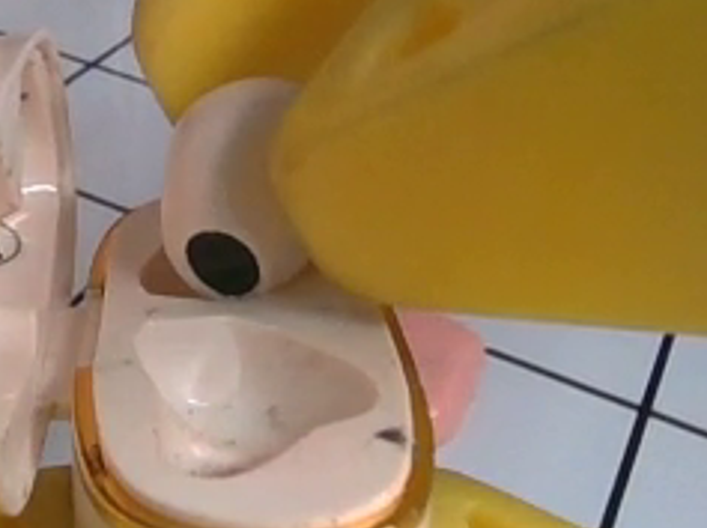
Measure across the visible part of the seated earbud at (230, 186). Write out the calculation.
True size ≈ 1.5 cm
Endpoints: (224, 89), (238, 297)
Size in pixels = √((238 − 224)² + (297 − 89)²) = 208 px
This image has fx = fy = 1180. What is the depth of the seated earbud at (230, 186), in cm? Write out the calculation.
Distance from the camera = focal length × true size / size in pixels = 1180 × 1.5 / 208 = 8.5 cm
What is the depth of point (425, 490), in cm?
6.7
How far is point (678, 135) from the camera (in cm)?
6.7
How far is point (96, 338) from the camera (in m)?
0.081
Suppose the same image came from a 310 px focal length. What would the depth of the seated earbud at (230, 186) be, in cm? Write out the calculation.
Distance from the camera = focal length × true size / size in pixels = 310 × 1.5 / 208 = 2.2 cm
